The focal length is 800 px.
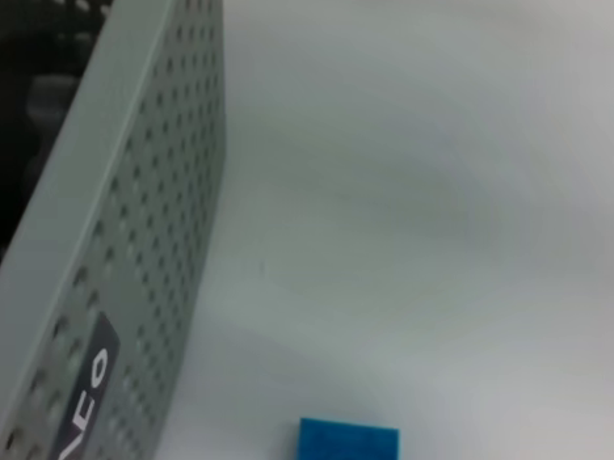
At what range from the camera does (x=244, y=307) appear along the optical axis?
0.285 m

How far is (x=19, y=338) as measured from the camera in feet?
0.357

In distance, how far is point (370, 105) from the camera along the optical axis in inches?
13.19

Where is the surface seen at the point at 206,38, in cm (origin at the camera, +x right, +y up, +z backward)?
(-2.7, 5.2, -21.9)

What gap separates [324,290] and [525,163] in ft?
0.322

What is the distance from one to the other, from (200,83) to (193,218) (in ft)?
0.136

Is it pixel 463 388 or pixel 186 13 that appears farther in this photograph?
pixel 463 388

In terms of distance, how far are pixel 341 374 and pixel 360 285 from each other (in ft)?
0.116

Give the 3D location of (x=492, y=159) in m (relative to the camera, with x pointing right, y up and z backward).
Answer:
(0.073, 0.028, -0.324)

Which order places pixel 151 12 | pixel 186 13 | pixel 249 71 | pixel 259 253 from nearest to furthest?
pixel 151 12 → pixel 186 13 → pixel 259 253 → pixel 249 71

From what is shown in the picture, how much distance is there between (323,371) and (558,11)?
201 millimetres

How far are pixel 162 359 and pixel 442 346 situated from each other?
107mm

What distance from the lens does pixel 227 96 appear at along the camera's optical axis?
332 millimetres

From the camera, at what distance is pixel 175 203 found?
8.29 inches

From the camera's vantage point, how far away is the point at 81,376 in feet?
0.505

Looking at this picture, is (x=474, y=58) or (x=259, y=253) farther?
(x=474, y=58)

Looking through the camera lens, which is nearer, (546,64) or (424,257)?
(424,257)

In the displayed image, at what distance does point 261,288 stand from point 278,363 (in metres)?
0.029

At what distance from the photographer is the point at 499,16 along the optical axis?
0.364 meters

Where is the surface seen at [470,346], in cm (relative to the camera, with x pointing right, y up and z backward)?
(5.7, -4.1, -28.3)

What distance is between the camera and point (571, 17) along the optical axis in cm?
36.5

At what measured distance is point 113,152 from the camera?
127 mm

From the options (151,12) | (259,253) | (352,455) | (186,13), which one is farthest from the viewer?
(259,253)
